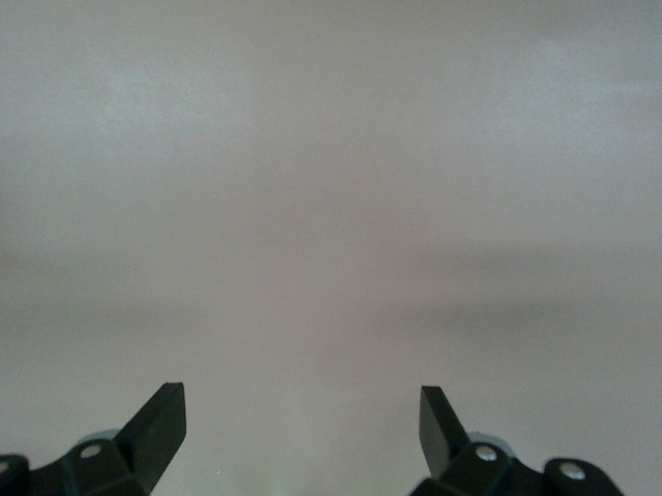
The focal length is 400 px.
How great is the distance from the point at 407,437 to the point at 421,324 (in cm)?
18.0

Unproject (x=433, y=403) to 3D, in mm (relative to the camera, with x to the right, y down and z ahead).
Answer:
(33, 51, 132)

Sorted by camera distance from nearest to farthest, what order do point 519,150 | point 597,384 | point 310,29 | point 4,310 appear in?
point 310,29 → point 519,150 → point 4,310 → point 597,384

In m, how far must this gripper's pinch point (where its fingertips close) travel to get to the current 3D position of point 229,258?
0.392

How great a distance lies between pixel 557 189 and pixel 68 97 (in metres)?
0.628

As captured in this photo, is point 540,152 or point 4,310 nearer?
point 540,152

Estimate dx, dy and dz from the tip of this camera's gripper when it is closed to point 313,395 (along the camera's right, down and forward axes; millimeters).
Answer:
(-18, 150, 412)

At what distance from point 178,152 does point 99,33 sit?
16.2 centimetres

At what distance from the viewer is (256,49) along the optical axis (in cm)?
47.9

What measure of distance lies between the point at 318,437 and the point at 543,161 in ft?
1.627

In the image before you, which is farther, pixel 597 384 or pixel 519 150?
pixel 597 384

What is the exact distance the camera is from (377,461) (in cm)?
60.0

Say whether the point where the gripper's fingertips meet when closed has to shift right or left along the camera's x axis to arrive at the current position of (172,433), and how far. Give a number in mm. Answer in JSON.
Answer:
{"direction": "left", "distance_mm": 45}

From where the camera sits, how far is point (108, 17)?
18.48 inches

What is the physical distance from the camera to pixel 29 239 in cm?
52.3

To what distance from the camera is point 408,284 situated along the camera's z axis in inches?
21.38

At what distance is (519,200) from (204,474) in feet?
1.980

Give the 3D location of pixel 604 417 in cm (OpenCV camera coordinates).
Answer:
(40.3, 25.1, 58.9)

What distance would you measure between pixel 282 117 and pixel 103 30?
233 mm

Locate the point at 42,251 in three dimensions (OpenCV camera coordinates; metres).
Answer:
(-0.386, 0.003, 0.526)

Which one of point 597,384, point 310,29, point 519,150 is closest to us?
point 310,29

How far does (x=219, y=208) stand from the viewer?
51.8cm

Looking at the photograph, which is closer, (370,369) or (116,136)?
(116,136)

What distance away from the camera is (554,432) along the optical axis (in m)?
0.593

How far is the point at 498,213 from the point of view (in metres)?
0.524

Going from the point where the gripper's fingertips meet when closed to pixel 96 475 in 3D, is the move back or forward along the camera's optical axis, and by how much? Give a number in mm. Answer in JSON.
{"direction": "back", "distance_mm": 67}

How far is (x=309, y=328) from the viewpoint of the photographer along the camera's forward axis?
0.554 meters
